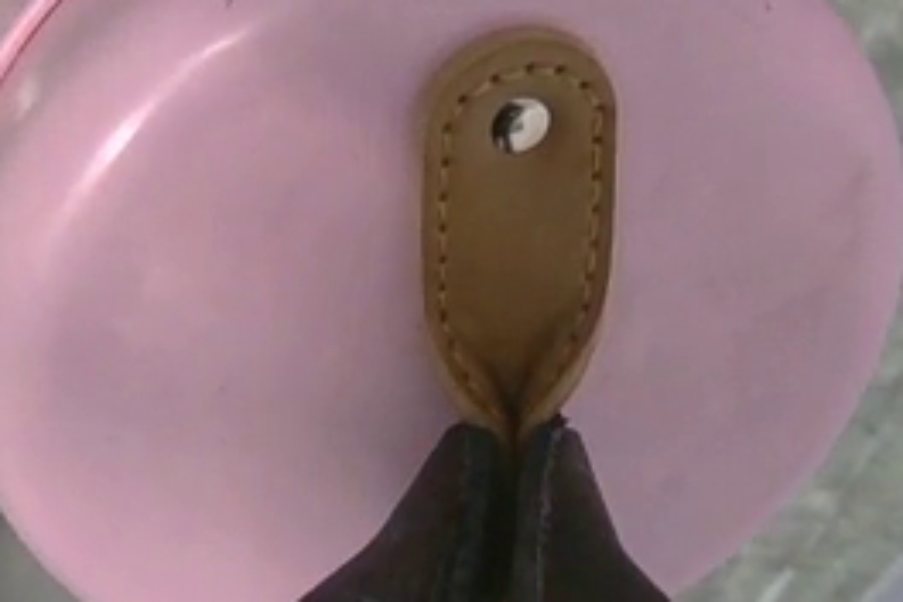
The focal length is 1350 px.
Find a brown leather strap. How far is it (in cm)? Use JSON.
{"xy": [521, 111], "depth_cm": 12.8}
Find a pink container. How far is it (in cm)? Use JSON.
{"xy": [203, 395], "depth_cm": 14.0}
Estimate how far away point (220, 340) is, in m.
0.137
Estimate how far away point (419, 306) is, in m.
0.139
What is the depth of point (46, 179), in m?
0.127
